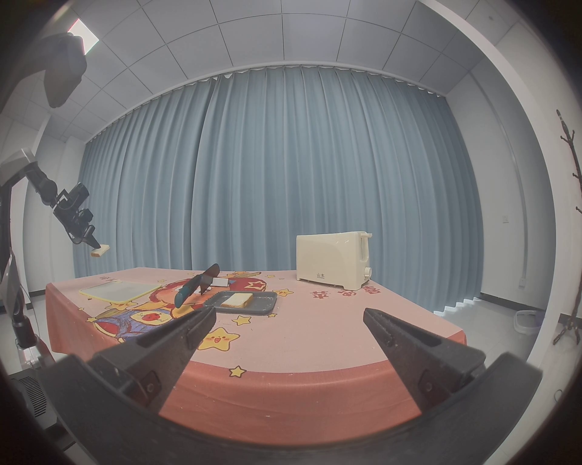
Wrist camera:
The z-distance from the camera to the spot at 216,126 is 1.27 m.
In camera coordinates, the spot at 278,364 has a depth of 0.16 m.
The distance from the camera to the spot at 305,189 comes out to 1.23 m.
Looking at the spot at 230,316 and the spot at 310,133, the one further back is the spot at 310,133.
Looking through the camera, the spot at 410,149 is about 1.22 m away.
Measured from the camera, the spot at 327,220 is 1.24 m away.
The straight-line distance between the spot at 410,149 and the spot at 310,133 is 1.03 m.
